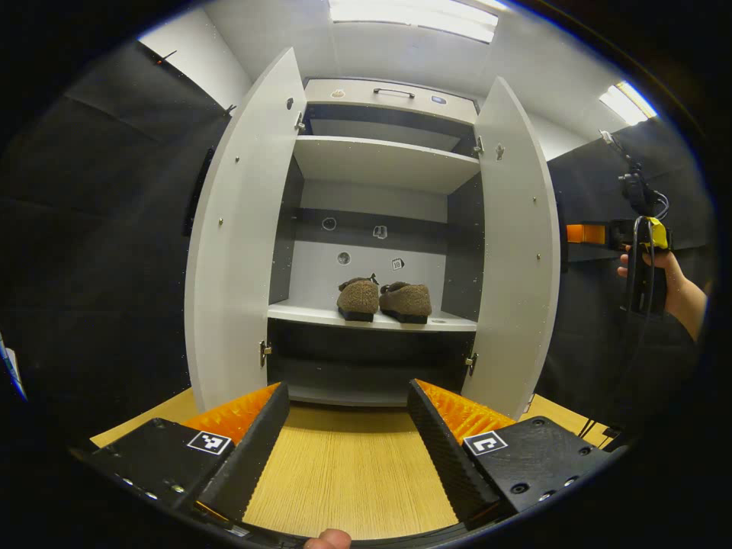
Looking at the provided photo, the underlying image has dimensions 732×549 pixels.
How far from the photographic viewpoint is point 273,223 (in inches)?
19.05

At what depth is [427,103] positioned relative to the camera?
0.537 metres

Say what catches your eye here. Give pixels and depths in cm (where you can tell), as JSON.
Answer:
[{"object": "wooden table", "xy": [345, 466]}, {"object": "shoe cabinet", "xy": [389, 99], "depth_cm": 53.7}]

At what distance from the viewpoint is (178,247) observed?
83.5 centimetres

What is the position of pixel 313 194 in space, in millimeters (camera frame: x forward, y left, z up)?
(810, 185, 326)

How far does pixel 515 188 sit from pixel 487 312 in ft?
1.003

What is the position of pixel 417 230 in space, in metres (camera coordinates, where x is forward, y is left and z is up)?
(0.811, -0.178, 0.170)

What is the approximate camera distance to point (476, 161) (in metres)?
0.542

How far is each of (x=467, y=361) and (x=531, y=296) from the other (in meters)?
0.259

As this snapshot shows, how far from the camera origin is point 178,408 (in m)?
0.440

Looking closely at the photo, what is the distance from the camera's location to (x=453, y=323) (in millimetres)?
525

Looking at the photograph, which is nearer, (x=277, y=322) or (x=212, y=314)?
(x=212, y=314)

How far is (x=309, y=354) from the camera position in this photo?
2.272 feet

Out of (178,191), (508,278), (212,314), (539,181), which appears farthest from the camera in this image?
(178,191)

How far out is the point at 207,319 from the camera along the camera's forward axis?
244 millimetres

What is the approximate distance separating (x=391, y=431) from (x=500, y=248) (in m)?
0.555

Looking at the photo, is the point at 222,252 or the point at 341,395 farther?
the point at 341,395

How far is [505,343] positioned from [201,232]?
1.723ft
